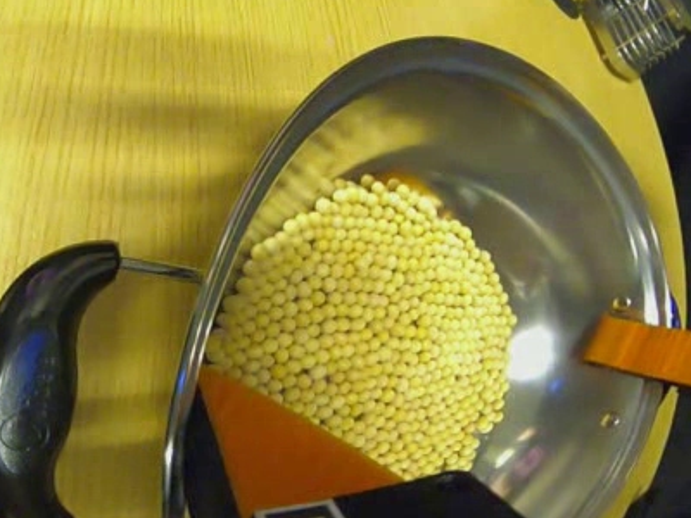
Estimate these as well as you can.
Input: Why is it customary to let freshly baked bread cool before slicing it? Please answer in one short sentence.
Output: Cooling allows the crumb to set, so the bread slices cleanly without becoming gummy.
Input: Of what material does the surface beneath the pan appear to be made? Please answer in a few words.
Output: Light wood or wood-effect laminate
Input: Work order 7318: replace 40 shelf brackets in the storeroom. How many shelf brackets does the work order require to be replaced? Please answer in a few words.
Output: 40 shelf brackets
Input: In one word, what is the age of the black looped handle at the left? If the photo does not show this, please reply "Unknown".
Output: Unknown
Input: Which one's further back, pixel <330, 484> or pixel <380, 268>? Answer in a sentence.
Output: From the camera's viewpoint, the farther of pixel <330, 484> and pixel <380, 268> is pixel <380, 268>.
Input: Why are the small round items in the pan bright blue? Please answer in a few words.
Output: They are pale yellow, not blue.
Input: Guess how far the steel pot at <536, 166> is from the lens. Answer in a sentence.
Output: The distance from the camera to the steel pot at <536, 166> comes out to 25.8 cm.
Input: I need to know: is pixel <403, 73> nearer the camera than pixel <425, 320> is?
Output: Yes.
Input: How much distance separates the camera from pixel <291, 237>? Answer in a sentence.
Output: Pixel <291, 237> has a depth from the camera of 21.6 cm.
